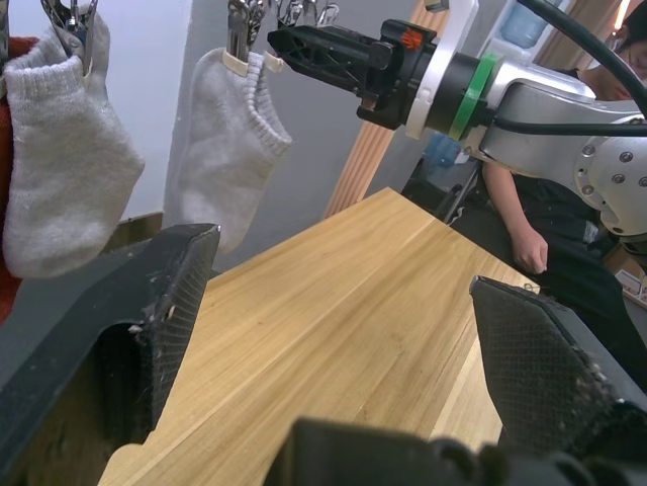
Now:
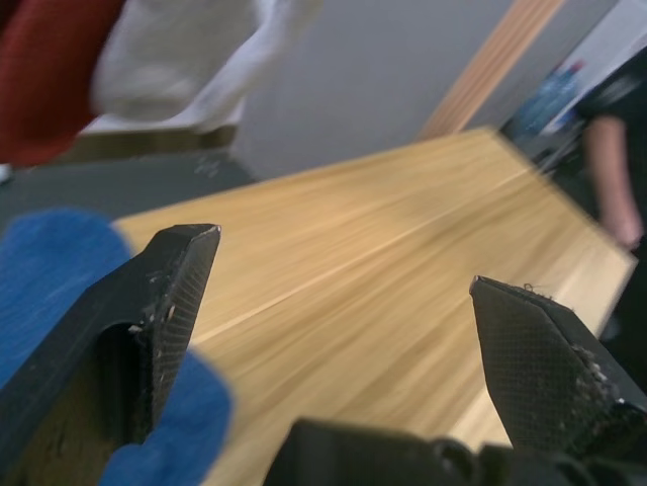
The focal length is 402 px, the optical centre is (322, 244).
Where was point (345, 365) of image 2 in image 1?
hidden
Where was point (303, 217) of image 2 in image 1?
[222, 322]
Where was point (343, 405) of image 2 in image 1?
out of view
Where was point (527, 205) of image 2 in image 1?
[434, 257]
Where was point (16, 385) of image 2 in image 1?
on the gripper
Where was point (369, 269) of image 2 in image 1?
[293, 362]
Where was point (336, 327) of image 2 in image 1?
[266, 433]
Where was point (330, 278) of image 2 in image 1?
[255, 382]
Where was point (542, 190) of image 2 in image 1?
[445, 239]
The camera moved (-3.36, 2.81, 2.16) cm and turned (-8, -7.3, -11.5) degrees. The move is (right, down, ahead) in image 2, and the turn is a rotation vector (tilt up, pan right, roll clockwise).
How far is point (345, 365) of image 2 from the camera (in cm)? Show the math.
Match in image 1: hidden, so can't triangulate
Depth by eye ≈ 25.7 cm
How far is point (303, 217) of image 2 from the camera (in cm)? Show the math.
Match in image 1: (222, 322)
Lens distortion: small
With the camera's turn undone = (222, 322) rotated by (8, 7.3, 11.5) degrees = (268, 248)
Disparity in x = 268 − 303 = -35 px
Pixels from centre = 268 − 322 = -54 px
Depth = (focal length × move right − pixels from centre × move ahead) / disparity = (402 × (-3.36) − (-54) × 2.16) / (-35) = (-1350.72 − (-116.64)) / (-35) = -1234.08 / (-35) = 35.3 cm
